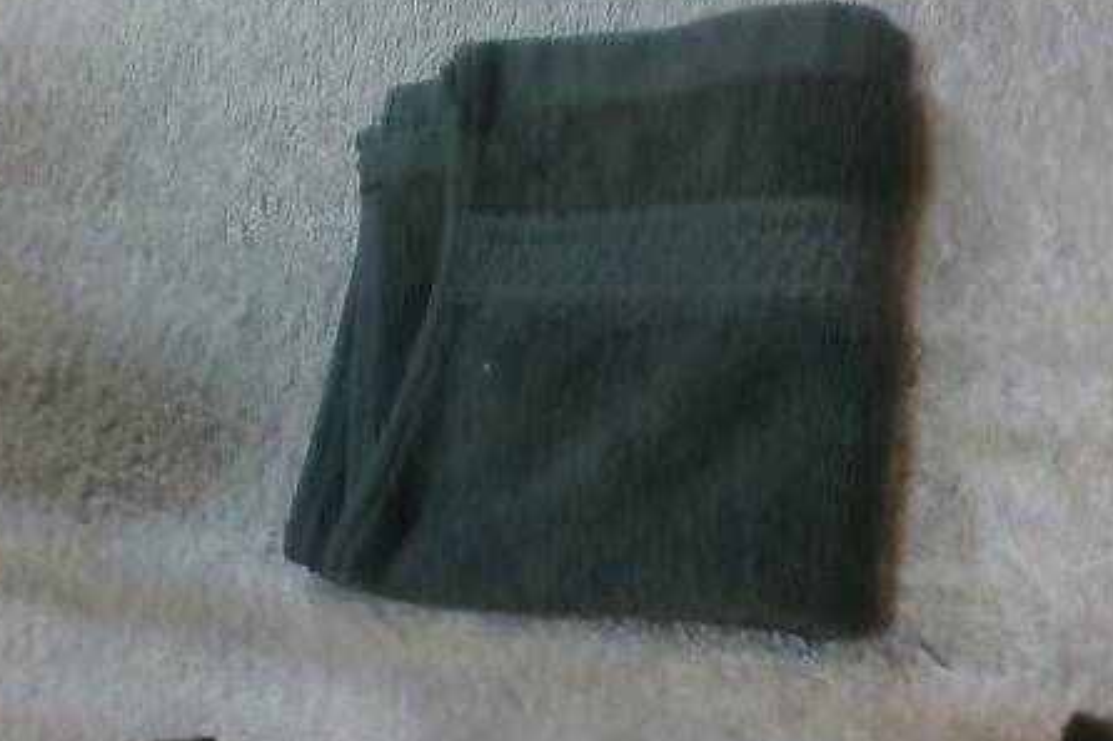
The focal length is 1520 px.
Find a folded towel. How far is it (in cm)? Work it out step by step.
Position in the image: (635, 318)
Edge pixels: (586, 616), (632, 34)
Size in pixels = sqrt((632 - 586)^2 + (616 - 34)^2) = 584 px
Real size ≈ 16.9 cm
Distance from the camera = focal length * real size / size in pixels = 1520 * 16.9 / 584 = 44.0 cm
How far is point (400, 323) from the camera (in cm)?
44.4
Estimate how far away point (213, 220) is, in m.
0.49
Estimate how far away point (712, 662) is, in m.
0.38
